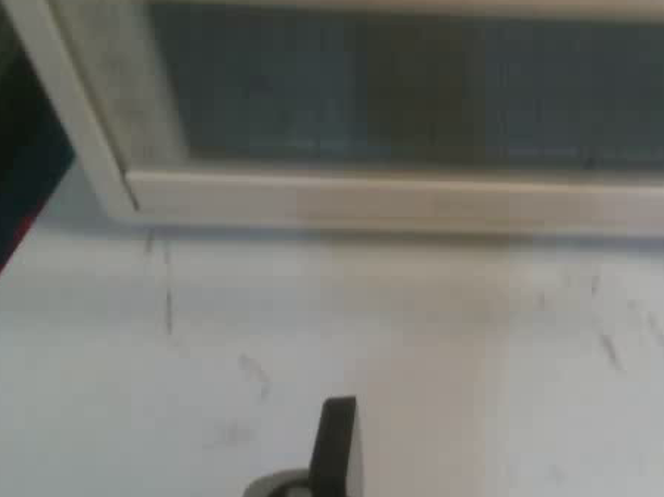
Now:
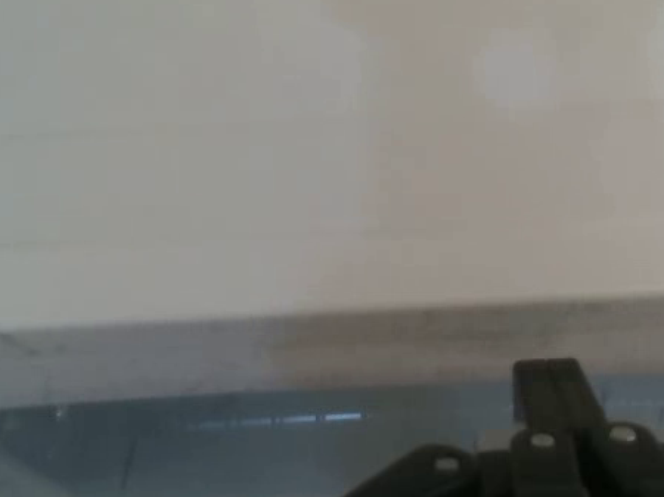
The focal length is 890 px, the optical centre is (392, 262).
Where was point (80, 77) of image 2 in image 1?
out of view
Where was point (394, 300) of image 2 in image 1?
out of view
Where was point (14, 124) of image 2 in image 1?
out of view
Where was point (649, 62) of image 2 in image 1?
out of view
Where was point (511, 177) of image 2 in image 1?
out of view
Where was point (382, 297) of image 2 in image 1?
out of view
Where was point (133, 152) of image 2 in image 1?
out of view
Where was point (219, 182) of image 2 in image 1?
out of view
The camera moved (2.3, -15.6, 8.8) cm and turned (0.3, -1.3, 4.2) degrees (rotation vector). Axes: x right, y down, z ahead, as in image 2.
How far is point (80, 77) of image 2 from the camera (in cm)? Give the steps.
Match in image 1: out of view, so can't triangulate
Estimated depth ≈ 23.5 cm
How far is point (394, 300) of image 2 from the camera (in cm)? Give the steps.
Match in image 1: out of view, so can't triangulate
Estimated depth ≈ 20.7 cm
